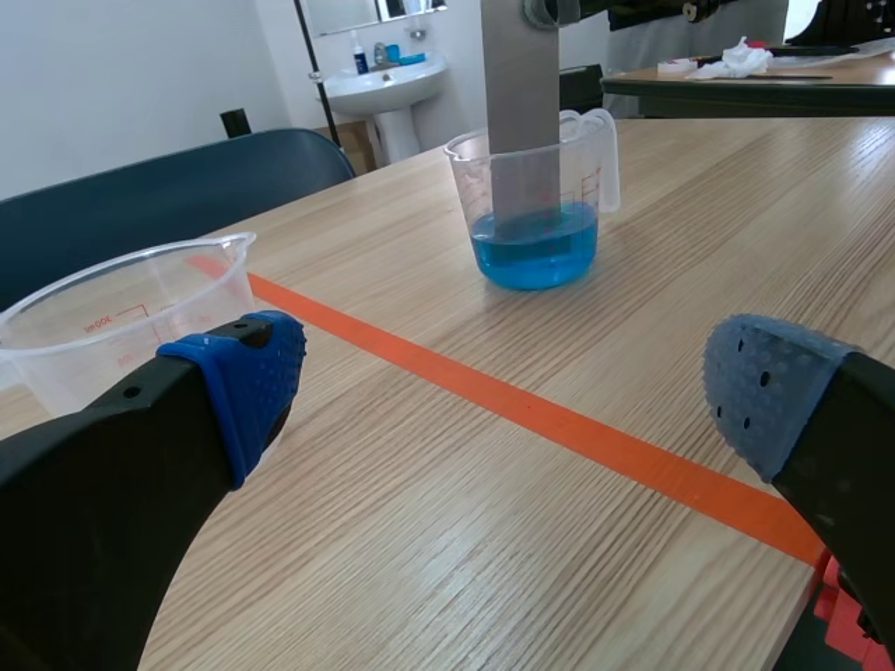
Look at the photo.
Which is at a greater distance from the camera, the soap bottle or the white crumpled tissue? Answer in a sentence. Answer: Of the soap bottle and the white crumpled tissue, the one sitting further away is the soap bottle.
